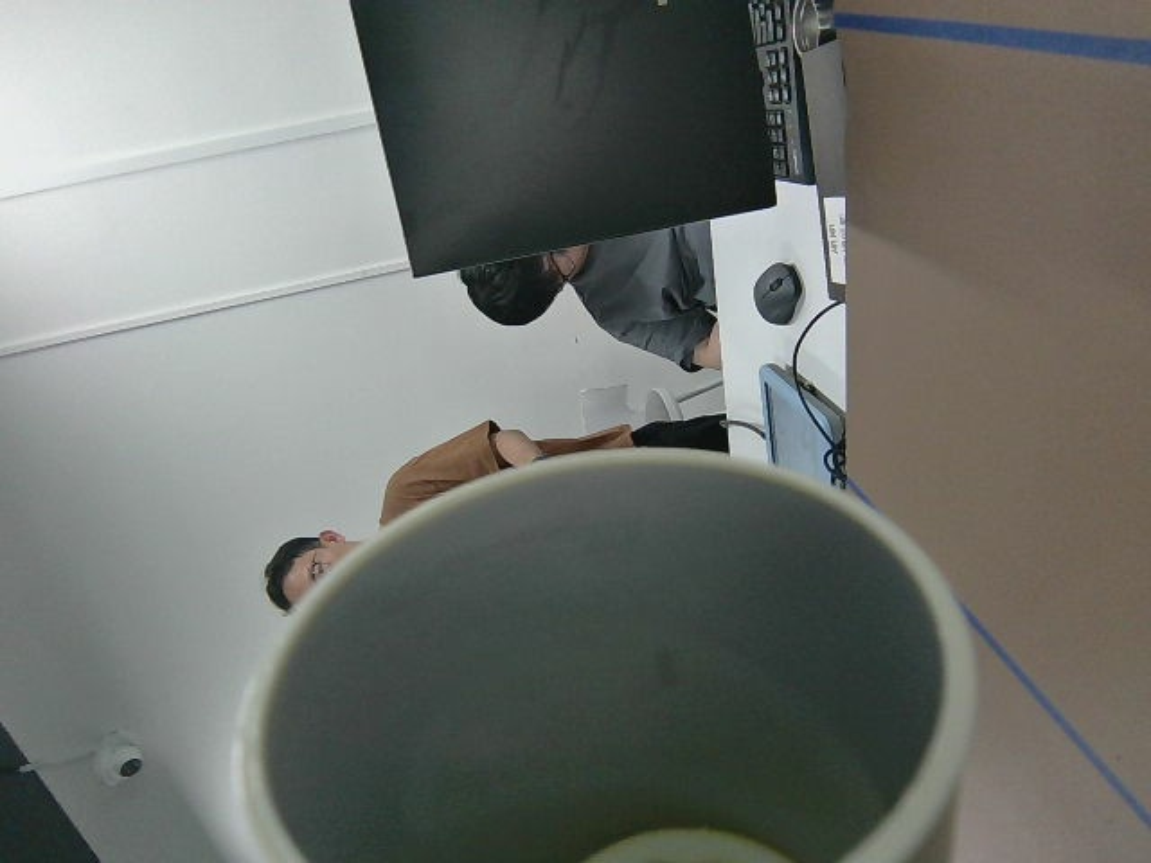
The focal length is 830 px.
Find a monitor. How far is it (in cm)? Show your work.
Location: (560, 117)
Edges: (382, 139), (757, 69)
Apparent span = √((757 - 382)² + (139 - 69)²) = 381 px
Real span ≈ 31.2 cm
Distance = focal length × real span / apparent span = 830 × 31.2 / 381 = 68.0 cm
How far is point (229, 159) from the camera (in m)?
2.34
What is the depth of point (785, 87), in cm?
92.0
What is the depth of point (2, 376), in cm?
250.0
